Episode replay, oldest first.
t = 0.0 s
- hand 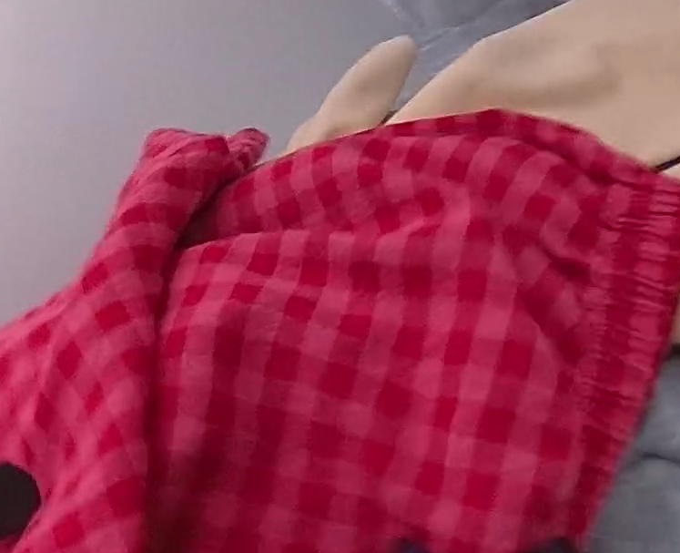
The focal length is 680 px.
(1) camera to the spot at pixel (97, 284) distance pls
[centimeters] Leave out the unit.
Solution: 17.1
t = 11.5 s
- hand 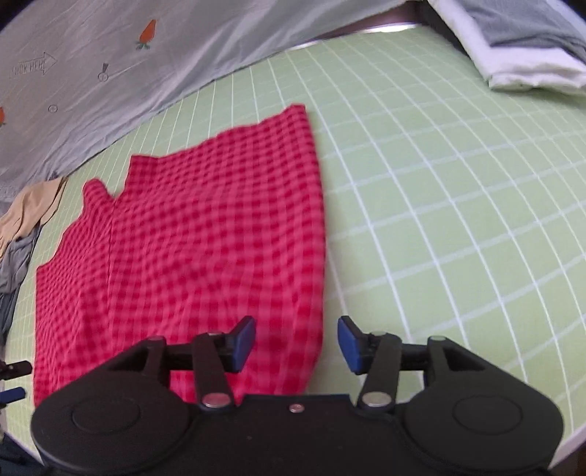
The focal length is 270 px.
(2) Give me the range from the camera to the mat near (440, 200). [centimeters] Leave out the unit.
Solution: 21.2
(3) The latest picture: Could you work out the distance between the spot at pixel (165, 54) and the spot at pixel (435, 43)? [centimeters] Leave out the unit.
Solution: 51.9
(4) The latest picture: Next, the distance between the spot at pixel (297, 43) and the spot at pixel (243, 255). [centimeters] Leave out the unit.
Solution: 46.0
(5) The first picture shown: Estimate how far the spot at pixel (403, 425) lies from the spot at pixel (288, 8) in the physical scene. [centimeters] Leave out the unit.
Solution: 41.5
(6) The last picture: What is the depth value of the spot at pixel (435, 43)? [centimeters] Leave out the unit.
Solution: 34.4
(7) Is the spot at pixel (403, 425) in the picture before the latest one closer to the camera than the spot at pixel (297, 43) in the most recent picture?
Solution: yes
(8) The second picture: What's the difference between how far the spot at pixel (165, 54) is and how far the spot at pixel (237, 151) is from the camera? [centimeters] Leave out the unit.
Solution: 9.1
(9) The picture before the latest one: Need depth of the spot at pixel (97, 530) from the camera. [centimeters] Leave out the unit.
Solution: 12.9
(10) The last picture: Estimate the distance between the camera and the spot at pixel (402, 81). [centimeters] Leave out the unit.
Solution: 30.2
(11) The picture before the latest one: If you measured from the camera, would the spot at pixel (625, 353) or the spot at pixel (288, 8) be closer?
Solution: spot at pixel (625, 353)
